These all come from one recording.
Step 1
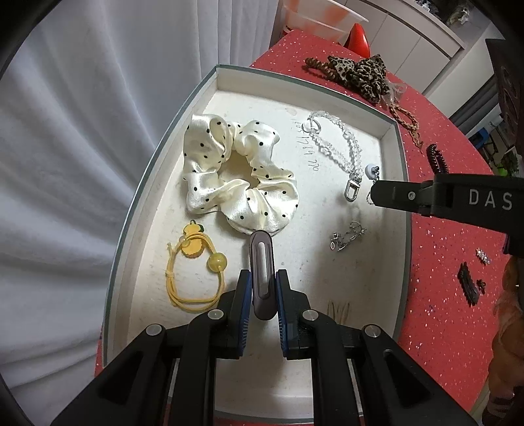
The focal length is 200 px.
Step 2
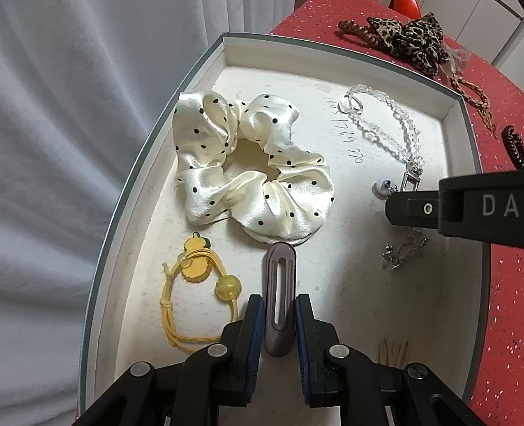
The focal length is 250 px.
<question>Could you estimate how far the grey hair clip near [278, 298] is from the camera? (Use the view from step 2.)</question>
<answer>12.5 cm</answer>
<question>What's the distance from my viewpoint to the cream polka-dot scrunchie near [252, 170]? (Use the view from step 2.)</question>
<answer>14.1 cm</answer>
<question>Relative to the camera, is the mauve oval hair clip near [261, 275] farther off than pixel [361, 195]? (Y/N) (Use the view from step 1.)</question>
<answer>N</answer>
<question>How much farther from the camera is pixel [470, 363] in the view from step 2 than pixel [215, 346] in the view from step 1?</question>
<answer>2.2 cm</answer>
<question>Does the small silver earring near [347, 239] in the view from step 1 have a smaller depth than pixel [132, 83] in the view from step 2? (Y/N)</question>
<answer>Y</answer>
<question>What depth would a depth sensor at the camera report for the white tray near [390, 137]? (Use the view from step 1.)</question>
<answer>18.2 cm</answer>
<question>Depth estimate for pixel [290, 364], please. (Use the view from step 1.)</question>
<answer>12.9 cm</answer>
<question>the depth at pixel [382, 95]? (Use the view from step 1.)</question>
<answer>22.0 cm</answer>
